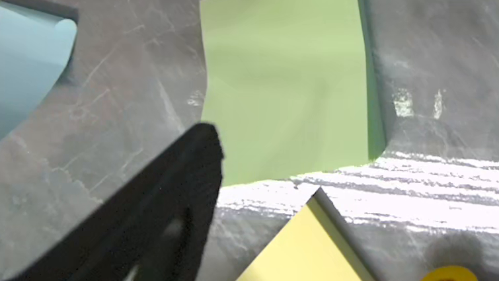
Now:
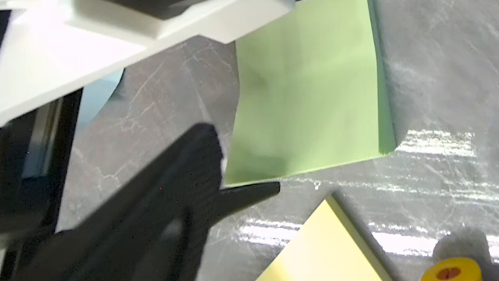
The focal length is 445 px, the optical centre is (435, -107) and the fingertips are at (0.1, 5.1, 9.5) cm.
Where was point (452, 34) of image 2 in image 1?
[451, 24]
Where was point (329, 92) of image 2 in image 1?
[311, 87]
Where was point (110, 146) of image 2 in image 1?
[58, 136]
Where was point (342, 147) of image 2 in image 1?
[326, 147]
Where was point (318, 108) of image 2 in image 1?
[299, 103]
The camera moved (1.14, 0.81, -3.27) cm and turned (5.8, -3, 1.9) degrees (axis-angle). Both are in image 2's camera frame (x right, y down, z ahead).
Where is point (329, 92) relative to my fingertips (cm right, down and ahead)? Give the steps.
In image 1: (311, 87)
Lens distortion: small
Without the rotation = (311, 87) rotated by (-5.8, 3, -1.9) degrees = (338, 144)
Shift in y = 144 - 92 = 52 px
Pixels from centre = 144 - (-107) = 251 px
Depth = (focal length × move down - pixels from centre × move ahead) / shift = (445 × 0.81 - 251 × (-3.27)) / 52 = (360.45 - (-820.77)) / 52 = 1181.22 / 52 = 22.7 cm
Right of the camera ≈ -5.4 cm
Down from the camera ≈ 9.5 cm
From the fingertips = (right, down, depth) - fingertips = (-5.4, 9.5, 22.7) - (0.1, 5.1, 9.5) = (-5.5, 4.4, 13.2) cm
Would the fingertips close on that exact spot? no
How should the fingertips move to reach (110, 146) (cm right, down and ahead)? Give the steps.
In image 1: (58, 136)
Lens distortion: small
Without the rotation = (58, 136) rotated by (-5.8, 3, -1.9) degrees = (83, 199)
Shift in y = 199 - 146 = 53 px
Pixels from centre = 199 - (-107) = 306 px
Depth = (focal length × move down - pixels from centre × move ahead) / shift = (445 × 0.81 - 306 × (-3.27)) / 53 = (360.45 - (-1000.62)) / 53 = 1361.07 / 53 = 25.7 cm
Right of the camera ≈ -18.8 cm
Down from the camera ≈ 13.7 cm
From the fingertips = (right, down, depth) - fingertips = (-18.8, 13.7, 25.7) - (0.1, 5.1, 9.5) = (-18.9, 8.6, 16.2) cm
Would the fingertips close on that exact spot? no
